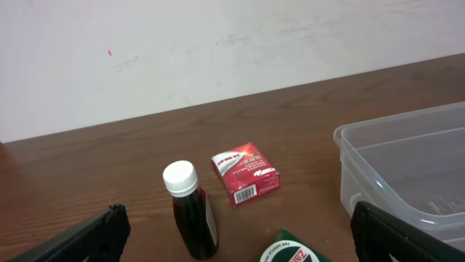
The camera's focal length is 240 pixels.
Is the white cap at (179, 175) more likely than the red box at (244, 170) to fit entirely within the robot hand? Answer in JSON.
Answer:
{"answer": "yes"}
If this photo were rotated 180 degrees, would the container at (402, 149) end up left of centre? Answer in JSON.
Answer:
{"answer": "yes"}
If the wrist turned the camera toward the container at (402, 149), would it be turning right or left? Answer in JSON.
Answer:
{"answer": "right"}
